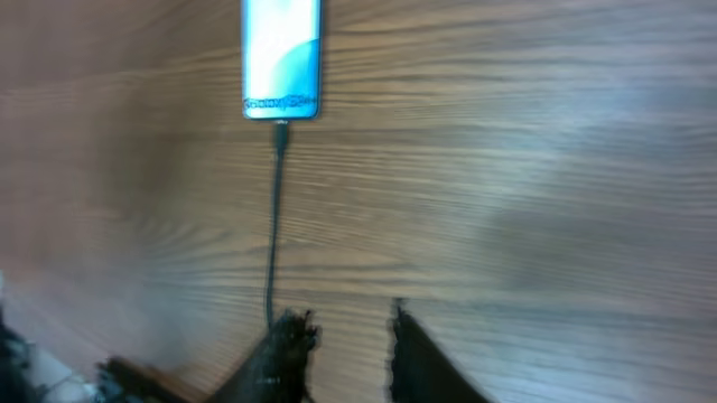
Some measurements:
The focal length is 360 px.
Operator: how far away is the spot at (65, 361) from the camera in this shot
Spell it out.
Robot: fifty-eight centimetres
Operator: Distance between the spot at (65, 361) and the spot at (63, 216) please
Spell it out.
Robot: twenty-four centimetres
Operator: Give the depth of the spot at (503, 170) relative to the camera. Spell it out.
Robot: twenty-two centimetres
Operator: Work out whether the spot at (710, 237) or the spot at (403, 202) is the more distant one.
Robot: the spot at (403, 202)
